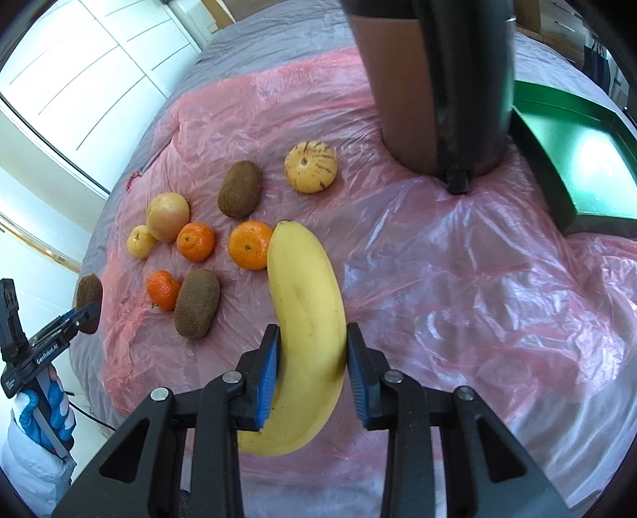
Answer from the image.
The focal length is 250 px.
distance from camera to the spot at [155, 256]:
0.305 m
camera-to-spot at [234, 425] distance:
0.062 m
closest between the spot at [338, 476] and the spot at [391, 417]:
The spot at [391, 417]
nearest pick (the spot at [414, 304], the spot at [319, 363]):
The spot at [319, 363]
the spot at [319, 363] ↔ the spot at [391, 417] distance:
0.040 m
